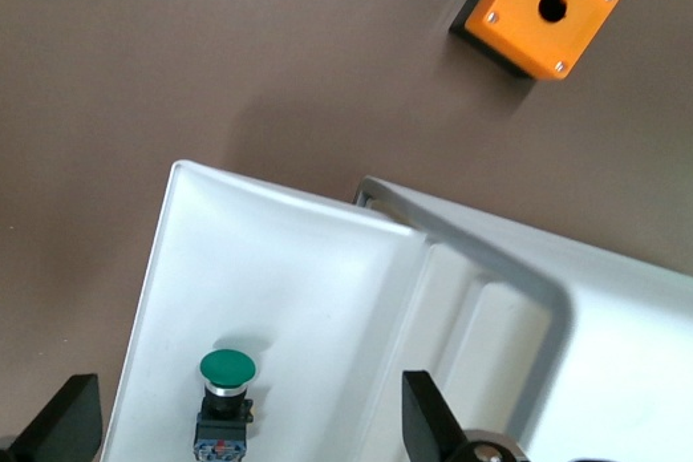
To align with the gripper, the round green cap at pixel (x=226, y=368) must be shifted in the image frame to the right.
The vertical direction in the image that takes the gripper toward the orange box at pixel (x=539, y=3) is up.
Which way the round green cap at pixel (x=226, y=368) moves to reach the orange box at pixel (x=539, y=3), left or right in the image: right.
The vertical direction in the picture that takes the orange box at pixel (x=539, y=3) to the round green cap at pixel (x=226, y=368) is down.
